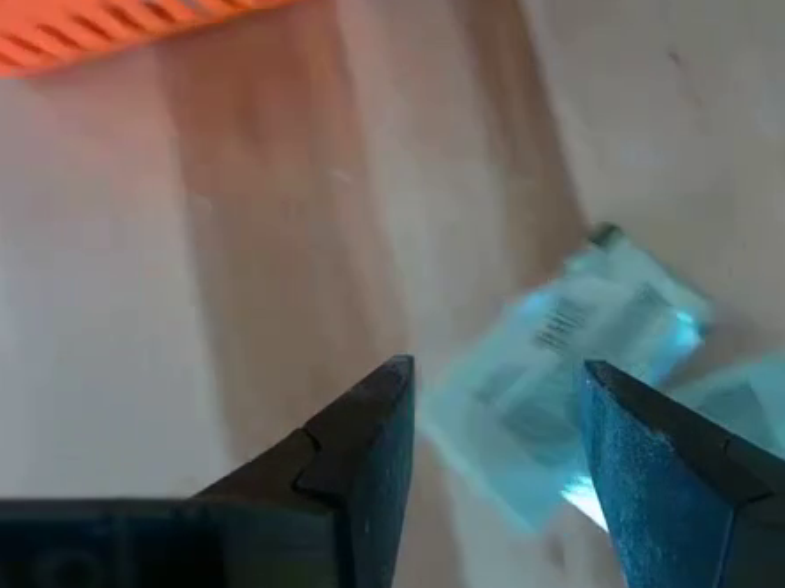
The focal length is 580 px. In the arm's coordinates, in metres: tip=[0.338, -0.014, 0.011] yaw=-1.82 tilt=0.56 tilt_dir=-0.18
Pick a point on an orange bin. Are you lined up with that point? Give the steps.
Orange bin: at (11, 20)
Going straight down, the gripper lands at: (505, 393)
Offset right in the picture ≈ -0.097 m
Offset up in the picture ≈ 0.071 m
Picture right, in the arm's axes = (cos(yaw), sin(yaw)) = (cos(-1.82), sin(-1.82)) = (-0.247, -0.969)
Picture up, in the arm's axes = (-sin(yaw), cos(yaw)) = (0.969, -0.247)
Move = offset right × picture right + offset up × picture up = -0.097 × (-0.247, -0.969) + 0.071 × (0.969, -0.247) = (0.093, 0.076) m
Goal = tip + move = (0.338, -0.014) + (0.093, 0.076) = (0.431, 0.062) m
Length of the move = √(0.093² + 0.076²) = 0.120 m
Lined up (within 0.02 m)? 0.120 ≥ 0.02, so no
